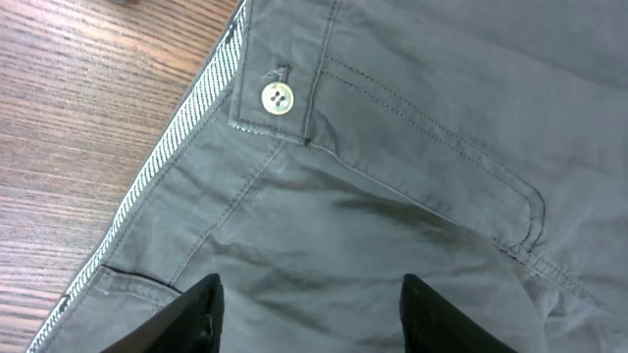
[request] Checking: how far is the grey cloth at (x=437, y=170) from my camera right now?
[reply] 18.4 cm
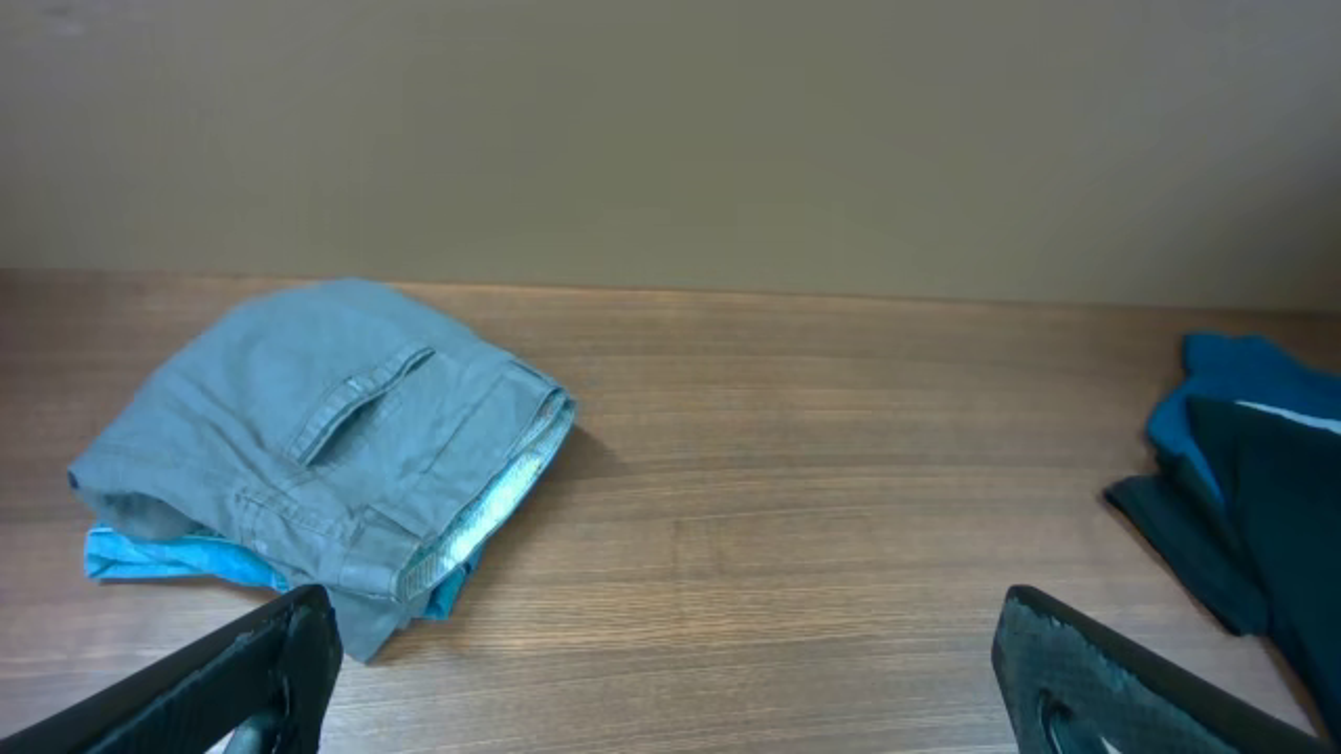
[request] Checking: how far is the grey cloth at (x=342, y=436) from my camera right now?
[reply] 47.3 cm
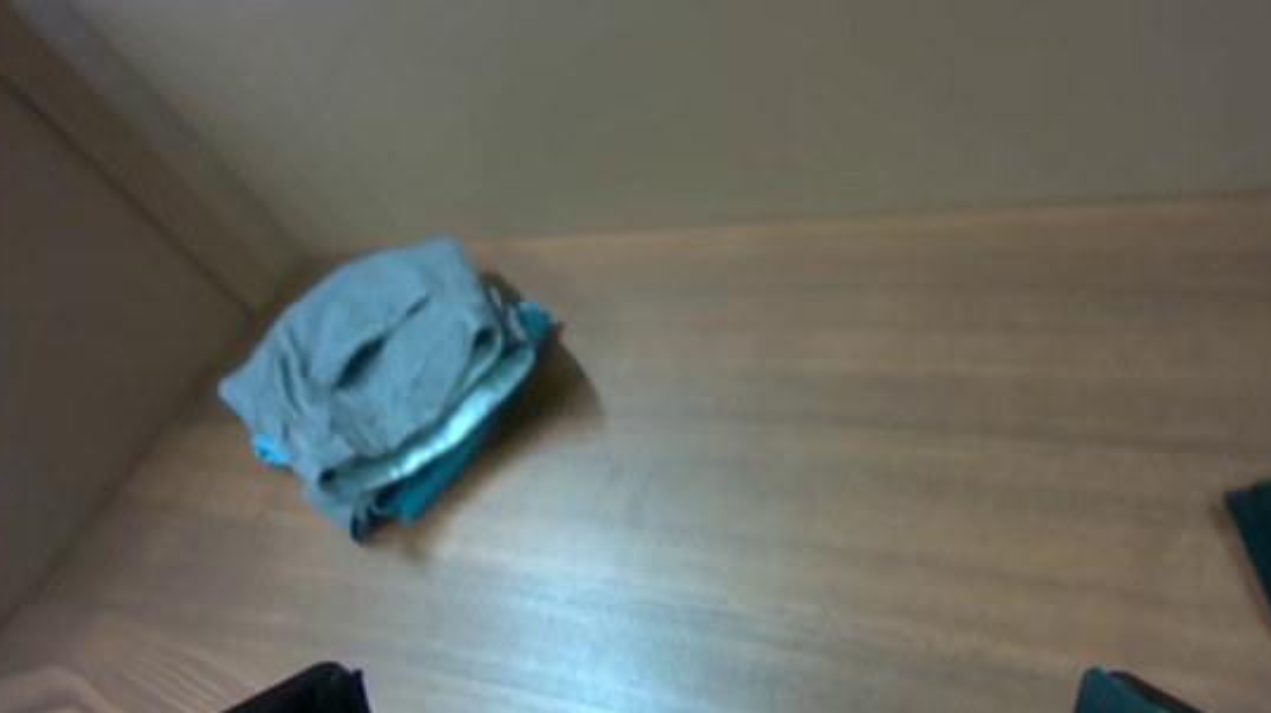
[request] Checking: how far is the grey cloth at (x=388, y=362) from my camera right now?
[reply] 66.2 cm
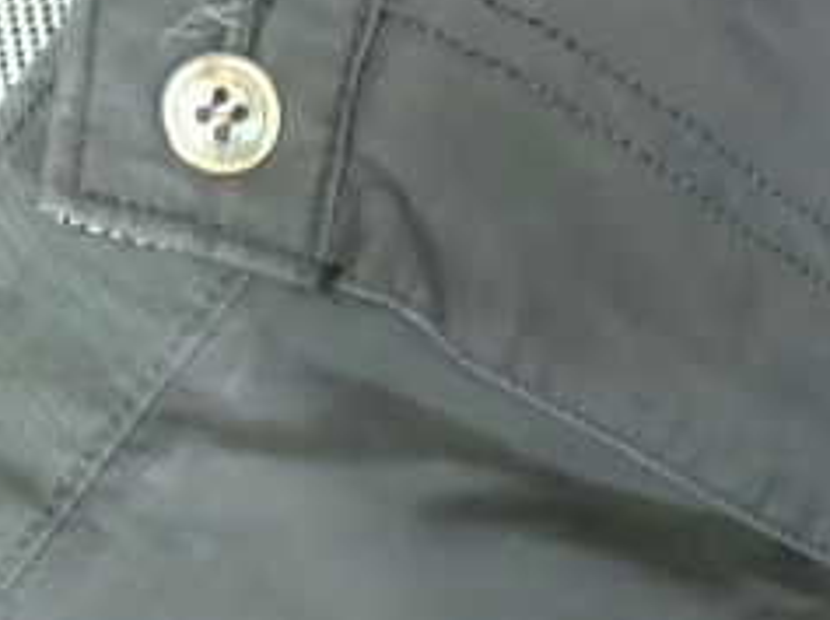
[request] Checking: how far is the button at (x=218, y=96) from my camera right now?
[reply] 15.1 cm
